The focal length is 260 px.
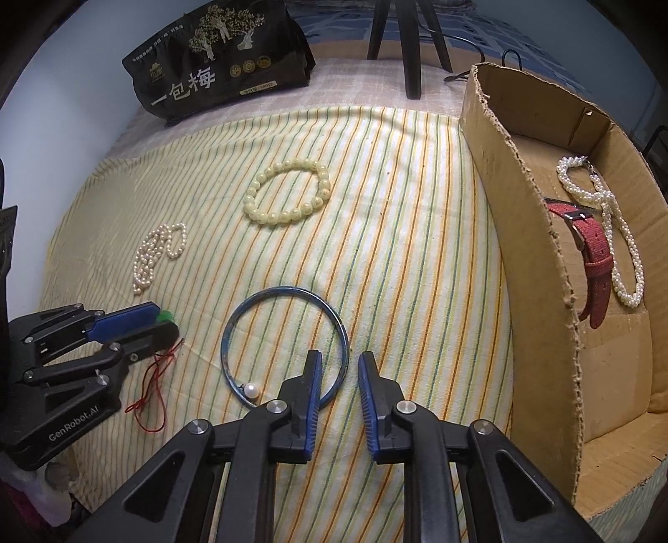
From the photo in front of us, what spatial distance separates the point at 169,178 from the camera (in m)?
0.200

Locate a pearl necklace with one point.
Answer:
(605, 222)

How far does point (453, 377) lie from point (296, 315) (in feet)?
0.285

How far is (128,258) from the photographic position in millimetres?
177

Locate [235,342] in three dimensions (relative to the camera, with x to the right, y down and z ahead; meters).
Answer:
(-0.057, 0.030, 0.135)

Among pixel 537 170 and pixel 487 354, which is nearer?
pixel 487 354

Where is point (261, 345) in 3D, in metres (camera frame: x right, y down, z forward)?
(-0.040, 0.030, 0.133)

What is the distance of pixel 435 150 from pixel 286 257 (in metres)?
0.131

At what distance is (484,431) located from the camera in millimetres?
61

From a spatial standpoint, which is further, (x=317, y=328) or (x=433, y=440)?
(x=317, y=328)

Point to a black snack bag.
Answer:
(221, 59)

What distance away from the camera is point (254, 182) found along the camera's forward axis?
170mm

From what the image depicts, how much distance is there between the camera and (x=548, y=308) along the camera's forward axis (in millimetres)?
70

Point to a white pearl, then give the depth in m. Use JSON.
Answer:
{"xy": [251, 391], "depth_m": 0.123}

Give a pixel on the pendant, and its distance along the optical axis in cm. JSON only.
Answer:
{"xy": [167, 314], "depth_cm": 15.0}

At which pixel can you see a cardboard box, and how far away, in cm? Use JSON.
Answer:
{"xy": [538, 251], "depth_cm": 7.5}

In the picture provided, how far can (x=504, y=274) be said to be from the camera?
12.2 cm

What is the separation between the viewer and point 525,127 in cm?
14.2

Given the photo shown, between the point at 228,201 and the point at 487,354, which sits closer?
the point at 487,354

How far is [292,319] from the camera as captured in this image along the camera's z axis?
13.4 cm

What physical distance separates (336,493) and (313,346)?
0.266 ft

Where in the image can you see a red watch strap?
(593, 259)

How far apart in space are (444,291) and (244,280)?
11.3cm
